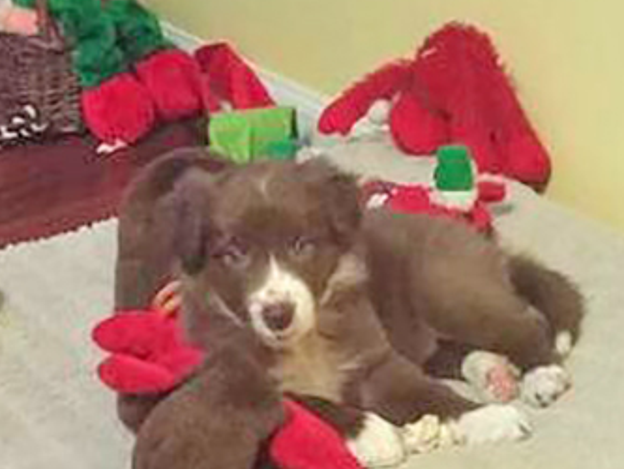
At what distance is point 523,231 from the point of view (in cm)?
200

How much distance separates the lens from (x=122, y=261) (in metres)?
1.78

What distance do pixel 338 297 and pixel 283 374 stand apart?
0.29ft

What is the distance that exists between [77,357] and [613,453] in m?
0.61

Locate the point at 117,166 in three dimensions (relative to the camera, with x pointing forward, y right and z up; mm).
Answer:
(2588, -295, 103)

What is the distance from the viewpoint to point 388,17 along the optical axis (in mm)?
2344

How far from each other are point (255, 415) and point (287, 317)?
0.10m

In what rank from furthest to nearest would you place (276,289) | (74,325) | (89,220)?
(89,220)
(74,325)
(276,289)

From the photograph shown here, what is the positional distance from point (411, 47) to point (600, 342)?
693 millimetres

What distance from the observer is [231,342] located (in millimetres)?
1550

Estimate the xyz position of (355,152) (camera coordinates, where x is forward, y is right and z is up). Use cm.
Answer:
(223, 6, 11)

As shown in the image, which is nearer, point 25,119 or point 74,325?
point 74,325

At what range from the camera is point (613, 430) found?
63.0 inches

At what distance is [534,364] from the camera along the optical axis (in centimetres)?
168

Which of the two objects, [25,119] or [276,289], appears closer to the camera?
[276,289]

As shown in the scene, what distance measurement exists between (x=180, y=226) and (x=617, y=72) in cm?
67

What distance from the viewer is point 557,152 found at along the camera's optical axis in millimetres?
2099

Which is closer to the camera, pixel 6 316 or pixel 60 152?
pixel 6 316

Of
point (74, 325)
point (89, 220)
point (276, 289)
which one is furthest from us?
point (89, 220)

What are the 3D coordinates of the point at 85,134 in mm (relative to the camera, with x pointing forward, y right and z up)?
(2709, -359, 159)

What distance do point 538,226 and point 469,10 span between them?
1.11ft

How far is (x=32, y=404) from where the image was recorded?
1.75 meters

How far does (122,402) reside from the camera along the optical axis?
64.7 inches
